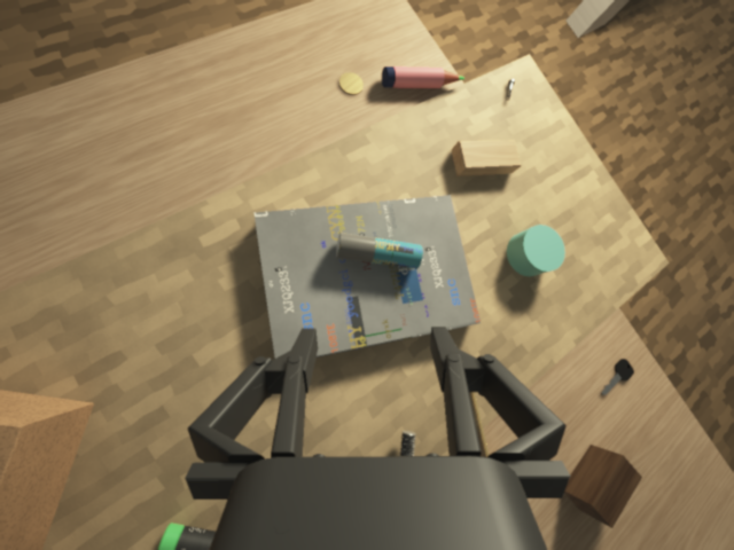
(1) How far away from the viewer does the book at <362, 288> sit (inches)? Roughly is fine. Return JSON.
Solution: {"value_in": 11}
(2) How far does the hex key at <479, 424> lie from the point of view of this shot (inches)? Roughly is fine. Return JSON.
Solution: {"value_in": 12}
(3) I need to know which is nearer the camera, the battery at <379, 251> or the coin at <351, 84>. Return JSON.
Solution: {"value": "battery"}
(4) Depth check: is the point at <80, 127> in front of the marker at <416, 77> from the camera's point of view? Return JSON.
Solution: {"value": true}
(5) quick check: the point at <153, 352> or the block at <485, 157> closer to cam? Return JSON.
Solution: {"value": "point at <153, 352>"}
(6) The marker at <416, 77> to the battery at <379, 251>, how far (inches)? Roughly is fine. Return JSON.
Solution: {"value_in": 8}
